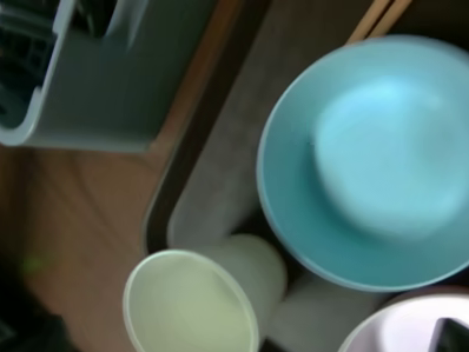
The Euclidean distance from the gripper fingertips to the bowl at (392,153) is 16.3 cm.
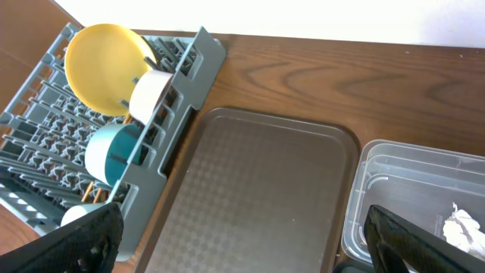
The Euclidean distance from the gripper fingertips to the white tissue at (462,233) is 33.5 cm.
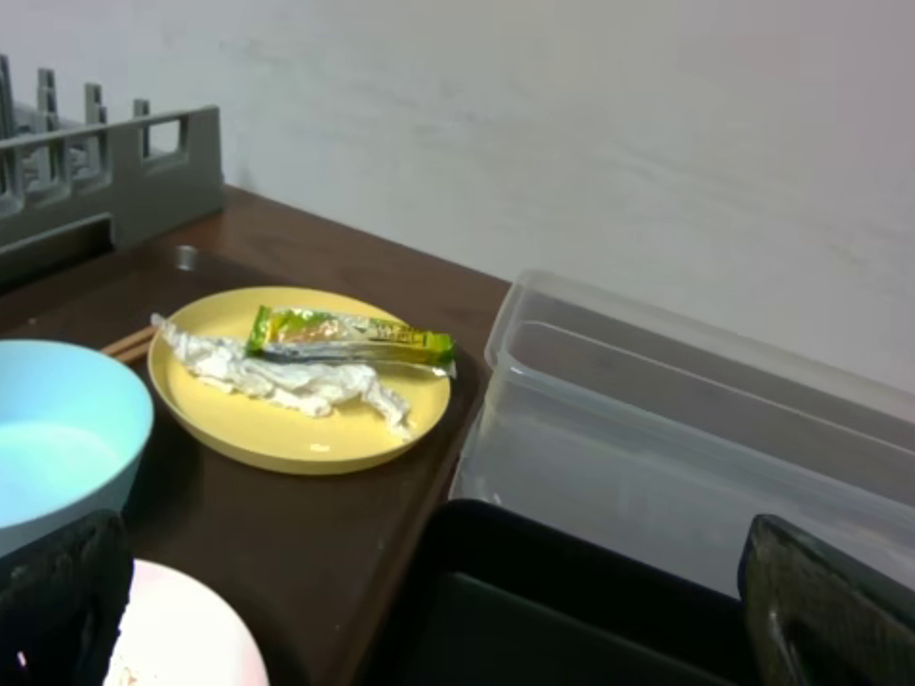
The Euclidean distance from the gripper fingertips to the white tissue at (307,387) is 30.3 cm.
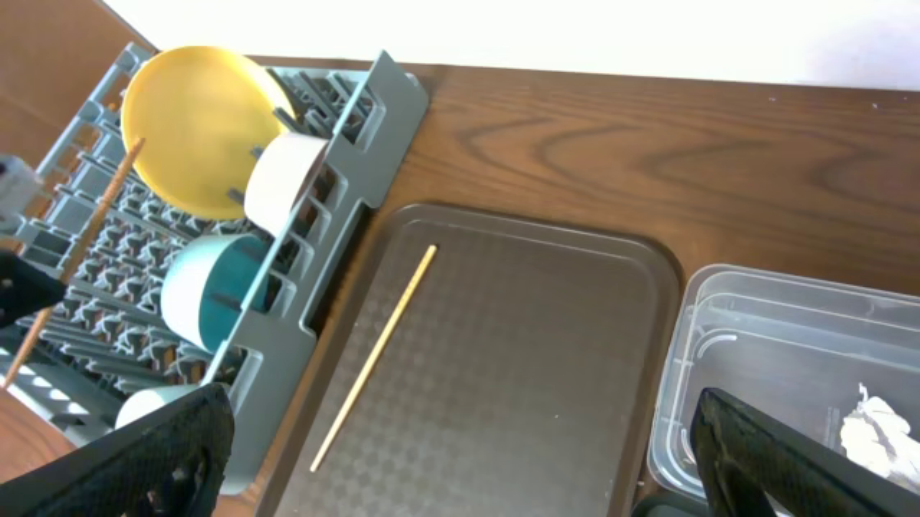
The Euclidean distance from the gripper fingertips to the white tissue at (877,443) is 33.4 cm.
